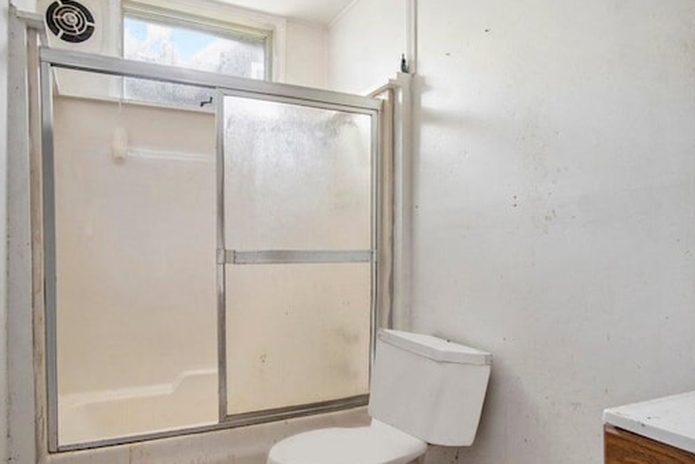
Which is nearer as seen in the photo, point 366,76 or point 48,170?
point 48,170

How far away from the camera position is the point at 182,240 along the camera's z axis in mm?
2741

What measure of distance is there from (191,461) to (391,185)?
4.94 ft

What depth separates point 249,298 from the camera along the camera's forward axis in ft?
6.35

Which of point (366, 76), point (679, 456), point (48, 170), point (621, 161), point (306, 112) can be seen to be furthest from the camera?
point (366, 76)

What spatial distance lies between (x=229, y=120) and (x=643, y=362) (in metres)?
1.67

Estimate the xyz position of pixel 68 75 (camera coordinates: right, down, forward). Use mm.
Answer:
(-1496, -837, 2407)

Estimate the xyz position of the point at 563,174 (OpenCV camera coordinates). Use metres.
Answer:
(0.67, -0.18, 1.46)

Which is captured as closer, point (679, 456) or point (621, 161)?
point (679, 456)

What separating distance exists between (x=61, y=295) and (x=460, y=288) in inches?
83.4

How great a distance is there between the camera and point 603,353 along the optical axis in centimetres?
132

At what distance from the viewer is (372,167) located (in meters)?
2.25

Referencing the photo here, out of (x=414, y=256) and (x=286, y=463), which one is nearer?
(x=286, y=463)

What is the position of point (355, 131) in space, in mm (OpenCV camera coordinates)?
(37, -485, 2236)

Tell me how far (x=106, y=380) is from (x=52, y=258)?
1.19 metres

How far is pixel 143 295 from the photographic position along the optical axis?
2.63 meters

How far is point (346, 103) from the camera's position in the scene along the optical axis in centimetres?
219

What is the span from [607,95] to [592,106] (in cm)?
5

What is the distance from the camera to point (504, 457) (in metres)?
1.62

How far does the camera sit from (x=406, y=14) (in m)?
2.22

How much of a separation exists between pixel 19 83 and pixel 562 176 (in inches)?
72.5

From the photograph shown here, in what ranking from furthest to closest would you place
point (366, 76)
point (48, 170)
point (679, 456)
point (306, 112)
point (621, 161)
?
1. point (366, 76)
2. point (306, 112)
3. point (48, 170)
4. point (621, 161)
5. point (679, 456)

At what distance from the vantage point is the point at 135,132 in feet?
8.49
